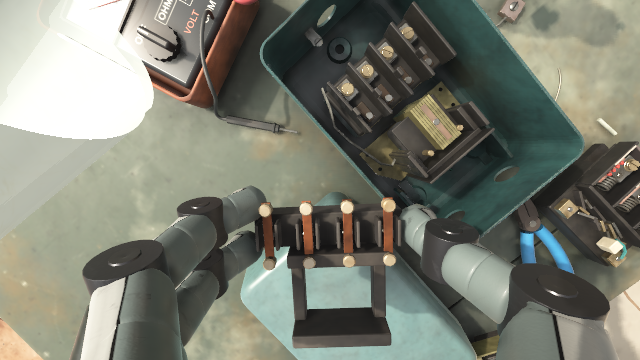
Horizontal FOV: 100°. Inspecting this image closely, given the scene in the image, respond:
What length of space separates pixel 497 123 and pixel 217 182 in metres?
0.247

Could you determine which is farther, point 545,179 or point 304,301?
point 545,179

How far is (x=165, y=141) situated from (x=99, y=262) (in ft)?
0.655

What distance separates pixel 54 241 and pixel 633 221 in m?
0.502

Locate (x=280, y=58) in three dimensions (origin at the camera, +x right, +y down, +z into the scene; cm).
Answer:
(-2.9, -8.8, 19.6)

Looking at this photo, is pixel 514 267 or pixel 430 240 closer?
pixel 514 267

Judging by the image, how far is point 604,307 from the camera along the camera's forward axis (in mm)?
64

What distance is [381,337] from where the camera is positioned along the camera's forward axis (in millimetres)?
124

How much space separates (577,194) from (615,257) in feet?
0.209

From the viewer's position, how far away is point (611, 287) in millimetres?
255

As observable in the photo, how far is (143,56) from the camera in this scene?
200 mm

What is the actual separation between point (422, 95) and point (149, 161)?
0.249m

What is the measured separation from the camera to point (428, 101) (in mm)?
186

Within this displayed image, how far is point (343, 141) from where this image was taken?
0.239 meters

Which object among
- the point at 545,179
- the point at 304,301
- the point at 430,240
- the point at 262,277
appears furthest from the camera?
the point at 262,277

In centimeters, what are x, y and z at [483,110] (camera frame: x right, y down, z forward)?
(13.8, -5.9, 22.7)

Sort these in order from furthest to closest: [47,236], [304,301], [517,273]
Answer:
[47,236] > [304,301] > [517,273]

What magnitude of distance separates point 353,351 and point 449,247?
16.6 cm

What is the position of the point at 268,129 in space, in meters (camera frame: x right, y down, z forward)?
(-0.045, -0.044, 0.233)

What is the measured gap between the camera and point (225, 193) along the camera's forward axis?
247mm

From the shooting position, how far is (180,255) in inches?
3.11

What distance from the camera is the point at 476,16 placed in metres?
0.165
